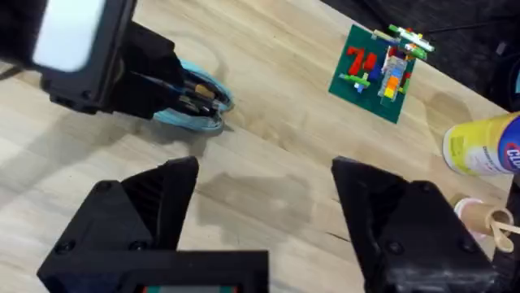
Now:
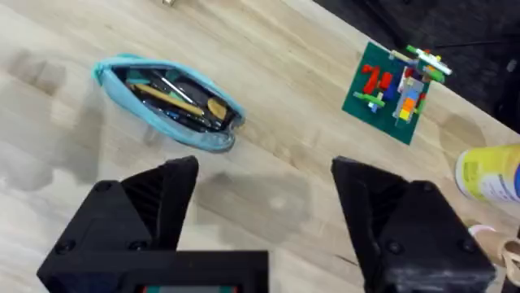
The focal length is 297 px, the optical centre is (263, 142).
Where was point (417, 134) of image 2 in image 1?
[403, 113]
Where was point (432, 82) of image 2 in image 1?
[416, 61]
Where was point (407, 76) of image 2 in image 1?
[391, 56]
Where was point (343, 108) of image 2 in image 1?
[329, 90]
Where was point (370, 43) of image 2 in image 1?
[353, 25]
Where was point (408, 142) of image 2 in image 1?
[395, 121]
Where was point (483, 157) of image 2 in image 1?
[467, 131]
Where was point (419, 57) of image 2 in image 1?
[401, 35]
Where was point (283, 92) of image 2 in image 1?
[269, 76]
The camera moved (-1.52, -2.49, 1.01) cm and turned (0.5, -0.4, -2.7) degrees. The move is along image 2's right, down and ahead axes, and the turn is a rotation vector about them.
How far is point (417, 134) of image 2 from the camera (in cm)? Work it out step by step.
Match in image 1: (403, 113)
Lens distortion: small
With the camera's turn undone = (403, 113) rotated by (-0.5, 0.4, 2.7) degrees = (407, 122)
Parallax in y = 122 - 134 = -12 px
Pixels from centre = 122 - 142 = -20 px
Depth = (focal length · move down - pixels from centre · move ahead) / parallax = (297 · (-2.49) - (-20) · 1.01) / (-12) = (-739.53 - (-20.2)) / (-12) = -719.33 / (-12) = 59.9 cm
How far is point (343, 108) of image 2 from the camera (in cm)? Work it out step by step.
Match in image 1: (329, 90)
Lens distortion: small
With the camera's turn undone = (329, 90) rotated by (-0.5, 0.4, 2.7) degrees = (333, 96)
Parallax in y = 96 - 108 = -12 px
Pixels from centre = 96 - 142 = -46 px
Depth = (focal length · move down - pixels from centre · move ahead) / parallax = (297 · (-2.49) - (-46) · 1.01) / (-12) = (-739.53 - (-46.46)) / (-12) = -693.07 / (-12) = 57.8 cm
